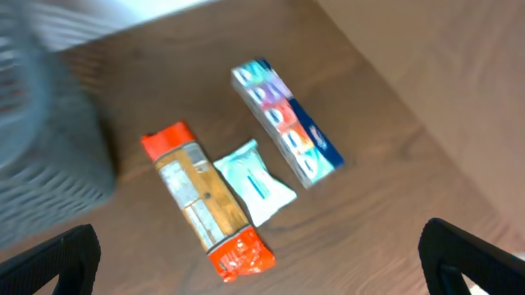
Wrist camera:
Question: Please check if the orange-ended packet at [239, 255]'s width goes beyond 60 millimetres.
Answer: Yes.

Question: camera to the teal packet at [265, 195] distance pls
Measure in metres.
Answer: 0.454 metres.

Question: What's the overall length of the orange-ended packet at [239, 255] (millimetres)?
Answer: 288 millimetres.

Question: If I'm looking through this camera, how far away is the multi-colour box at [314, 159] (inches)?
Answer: 18.0 inches.

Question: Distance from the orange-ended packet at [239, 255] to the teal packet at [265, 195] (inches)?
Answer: 4.1 inches.

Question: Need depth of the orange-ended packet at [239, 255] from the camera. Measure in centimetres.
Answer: 41.2 centimetres.

